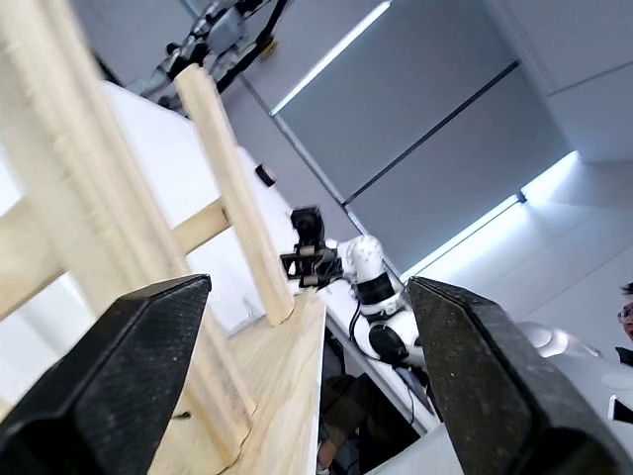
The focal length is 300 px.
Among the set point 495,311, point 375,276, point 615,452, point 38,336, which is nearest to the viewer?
point 615,452

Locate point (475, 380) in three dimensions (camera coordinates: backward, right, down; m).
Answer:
(-0.062, 0.032, 0.025)

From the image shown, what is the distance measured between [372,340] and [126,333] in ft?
1.56

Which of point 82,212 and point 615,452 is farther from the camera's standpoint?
point 82,212

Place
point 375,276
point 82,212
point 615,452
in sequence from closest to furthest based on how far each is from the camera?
point 615,452 < point 82,212 < point 375,276

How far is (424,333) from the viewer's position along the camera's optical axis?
0.09m

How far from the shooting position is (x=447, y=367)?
0.07m

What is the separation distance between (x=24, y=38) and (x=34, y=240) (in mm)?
79

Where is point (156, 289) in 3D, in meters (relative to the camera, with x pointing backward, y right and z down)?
(-0.078, -0.041, 0.008)

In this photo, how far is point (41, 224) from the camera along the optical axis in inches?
4.32

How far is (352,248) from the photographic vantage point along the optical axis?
1.615 feet

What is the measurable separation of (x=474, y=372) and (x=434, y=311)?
2.1 centimetres

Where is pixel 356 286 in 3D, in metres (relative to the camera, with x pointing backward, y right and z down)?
(-0.509, 0.068, 0.046)

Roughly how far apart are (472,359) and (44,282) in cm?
17.3

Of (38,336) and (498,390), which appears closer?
(498,390)

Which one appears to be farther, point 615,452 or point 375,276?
point 375,276

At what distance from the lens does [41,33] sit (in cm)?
10.0

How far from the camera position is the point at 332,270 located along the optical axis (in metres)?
0.48

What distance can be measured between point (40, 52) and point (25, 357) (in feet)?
0.64

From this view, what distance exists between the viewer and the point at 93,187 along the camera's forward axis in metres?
0.11

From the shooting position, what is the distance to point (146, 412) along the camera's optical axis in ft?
0.21

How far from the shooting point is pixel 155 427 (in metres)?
0.07

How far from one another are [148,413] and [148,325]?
0.02 meters
